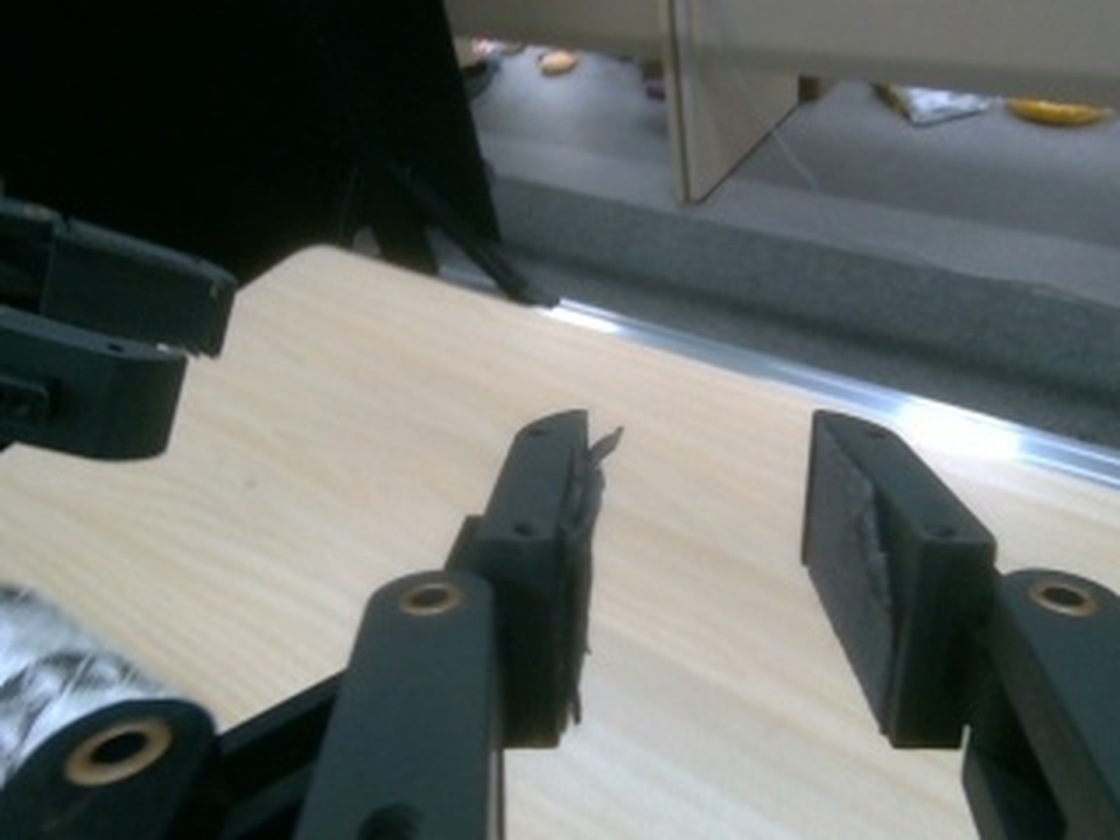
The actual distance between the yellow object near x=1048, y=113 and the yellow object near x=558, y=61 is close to 146.6 cm.
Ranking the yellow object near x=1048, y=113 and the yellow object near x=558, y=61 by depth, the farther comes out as the yellow object near x=558, y=61.
